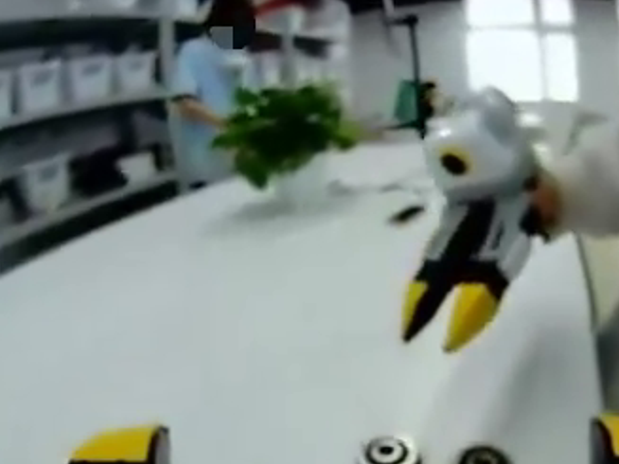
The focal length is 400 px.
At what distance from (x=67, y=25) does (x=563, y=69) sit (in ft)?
16.220

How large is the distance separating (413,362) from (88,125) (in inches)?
111.05

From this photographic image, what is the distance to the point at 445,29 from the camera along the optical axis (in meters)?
4.473

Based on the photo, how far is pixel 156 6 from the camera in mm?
2347

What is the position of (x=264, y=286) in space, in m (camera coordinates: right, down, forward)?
(-0.066, 0.078, 0.575)

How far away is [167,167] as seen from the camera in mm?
2867

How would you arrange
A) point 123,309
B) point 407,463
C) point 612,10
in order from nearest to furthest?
point 407,463 → point 123,309 → point 612,10

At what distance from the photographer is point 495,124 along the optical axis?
0.266 metres

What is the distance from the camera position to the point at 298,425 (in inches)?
11.95

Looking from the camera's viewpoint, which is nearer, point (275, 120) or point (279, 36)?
point (275, 120)

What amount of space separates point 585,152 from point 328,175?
2.360ft

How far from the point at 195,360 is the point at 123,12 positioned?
239.6cm

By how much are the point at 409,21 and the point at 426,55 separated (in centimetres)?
291.0

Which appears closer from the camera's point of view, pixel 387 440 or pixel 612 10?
pixel 387 440

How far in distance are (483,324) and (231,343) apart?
11.28 inches

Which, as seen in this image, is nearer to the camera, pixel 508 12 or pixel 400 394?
pixel 400 394

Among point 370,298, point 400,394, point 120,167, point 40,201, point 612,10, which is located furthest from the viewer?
point 612,10

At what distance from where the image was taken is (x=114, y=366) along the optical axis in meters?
0.416

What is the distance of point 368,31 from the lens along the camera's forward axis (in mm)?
4714

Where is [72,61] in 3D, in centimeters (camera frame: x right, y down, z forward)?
(-134.9, -92.8, 181.0)

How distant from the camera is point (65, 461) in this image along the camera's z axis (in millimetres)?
269

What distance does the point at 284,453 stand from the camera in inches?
10.81

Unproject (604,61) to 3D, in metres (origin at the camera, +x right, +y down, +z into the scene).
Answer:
(3.431, -2.113, 3.533)
